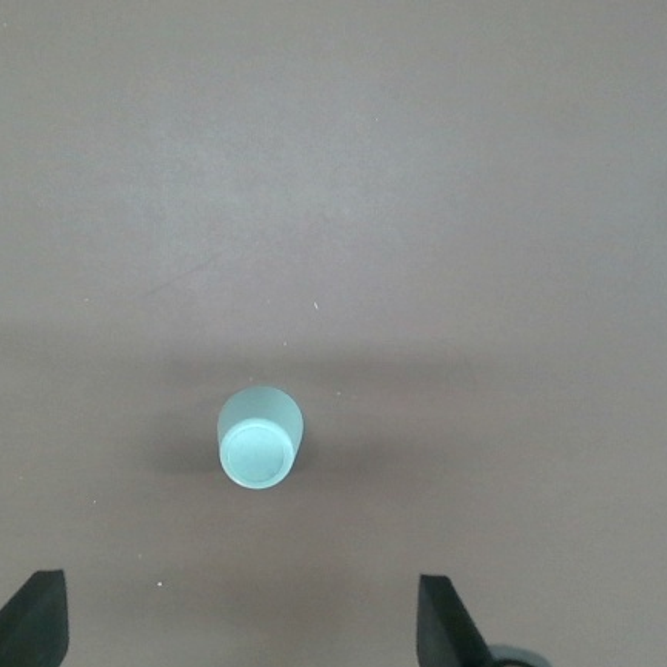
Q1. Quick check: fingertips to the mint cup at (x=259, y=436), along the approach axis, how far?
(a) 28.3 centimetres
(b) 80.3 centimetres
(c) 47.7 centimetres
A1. a

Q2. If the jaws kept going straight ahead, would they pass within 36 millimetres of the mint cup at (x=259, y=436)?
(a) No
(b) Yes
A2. b

